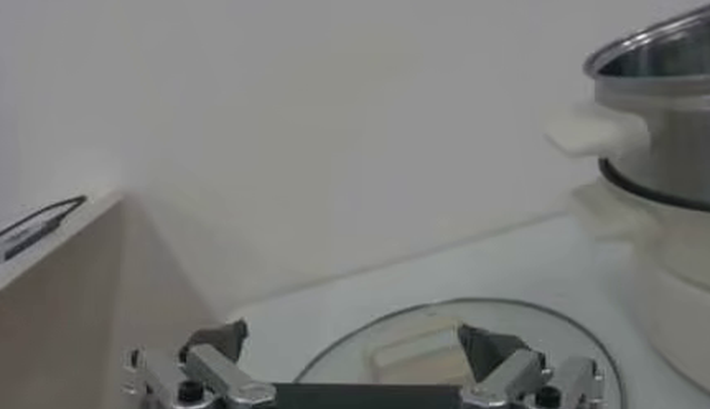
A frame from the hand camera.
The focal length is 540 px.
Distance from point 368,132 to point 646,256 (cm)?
Somewhere around 35.5 cm.
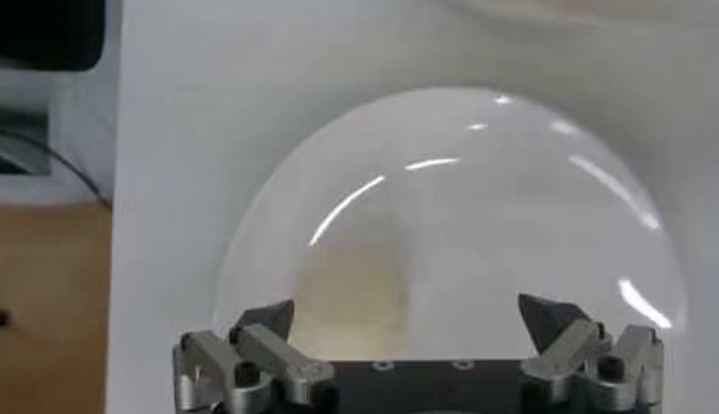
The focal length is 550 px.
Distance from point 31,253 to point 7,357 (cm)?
Somewhere around 21.3 cm.
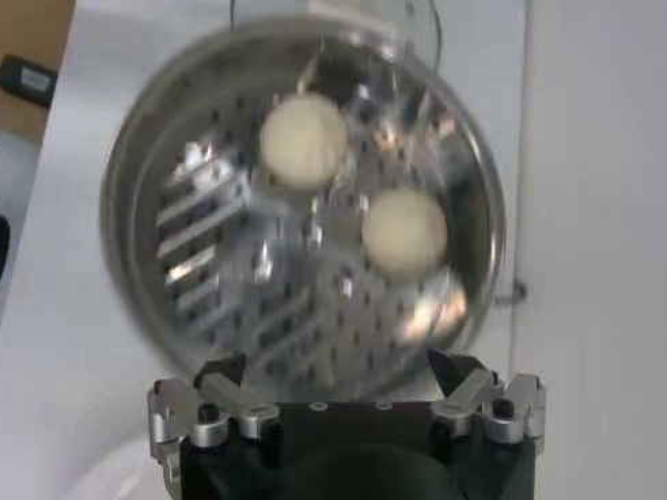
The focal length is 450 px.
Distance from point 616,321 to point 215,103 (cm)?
Somewhere around 51.5 cm.
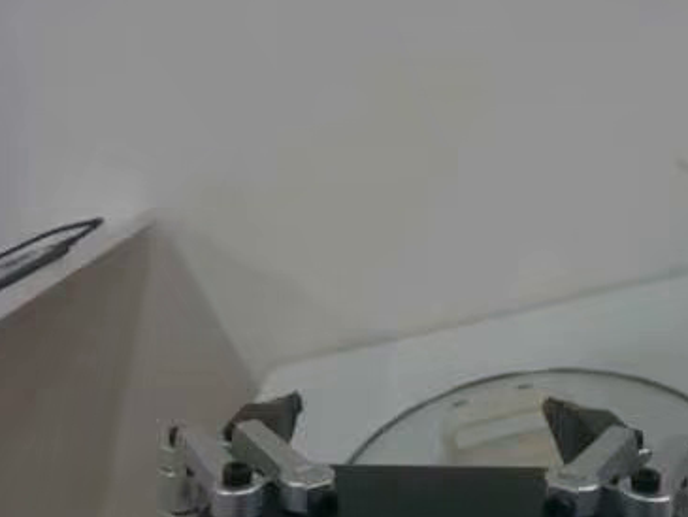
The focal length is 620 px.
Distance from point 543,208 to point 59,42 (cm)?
Somewhere around 50.9 cm.
